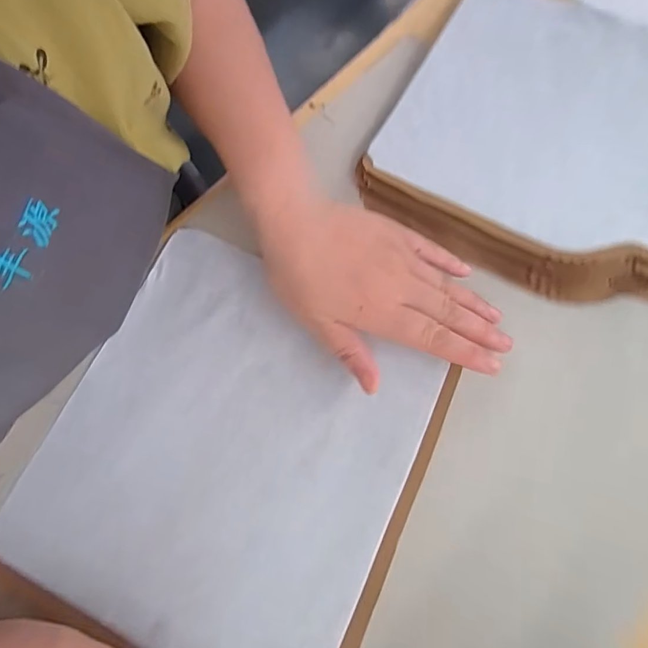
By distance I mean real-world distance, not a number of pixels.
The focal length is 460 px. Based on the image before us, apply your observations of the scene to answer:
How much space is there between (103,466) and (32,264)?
0.511 ft

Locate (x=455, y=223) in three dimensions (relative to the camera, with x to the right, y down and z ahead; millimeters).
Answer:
(93, -74, 334)

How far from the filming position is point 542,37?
0.376 meters

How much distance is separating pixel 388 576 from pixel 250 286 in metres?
0.192

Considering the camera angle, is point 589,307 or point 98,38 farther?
point 589,307

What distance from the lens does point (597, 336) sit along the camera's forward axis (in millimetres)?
336

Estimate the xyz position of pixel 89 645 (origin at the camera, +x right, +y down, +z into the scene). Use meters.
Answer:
(-0.116, 0.155, 0.242)

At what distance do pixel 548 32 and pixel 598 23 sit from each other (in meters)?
0.044

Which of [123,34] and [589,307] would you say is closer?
[123,34]

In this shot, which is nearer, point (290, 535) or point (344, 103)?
point (290, 535)

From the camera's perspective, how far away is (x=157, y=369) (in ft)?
1.002

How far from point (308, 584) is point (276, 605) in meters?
0.021

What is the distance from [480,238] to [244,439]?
0.212 metres

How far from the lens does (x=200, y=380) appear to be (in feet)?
1.007

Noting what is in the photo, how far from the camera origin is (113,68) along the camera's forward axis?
184 mm

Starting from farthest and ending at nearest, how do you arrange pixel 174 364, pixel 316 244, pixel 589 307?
pixel 589 307 > pixel 174 364 > pixel 316 244

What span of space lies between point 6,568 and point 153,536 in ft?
0.271

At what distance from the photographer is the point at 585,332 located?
1.102 feet

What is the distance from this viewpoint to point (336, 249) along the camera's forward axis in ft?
0.909

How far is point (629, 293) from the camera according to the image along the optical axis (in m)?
0.341

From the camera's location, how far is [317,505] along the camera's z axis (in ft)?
0.966

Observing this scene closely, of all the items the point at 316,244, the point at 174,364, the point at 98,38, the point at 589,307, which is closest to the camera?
the point at 98,38

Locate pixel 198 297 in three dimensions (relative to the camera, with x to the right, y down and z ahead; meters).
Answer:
(-0.087, -0.020, 0.314)
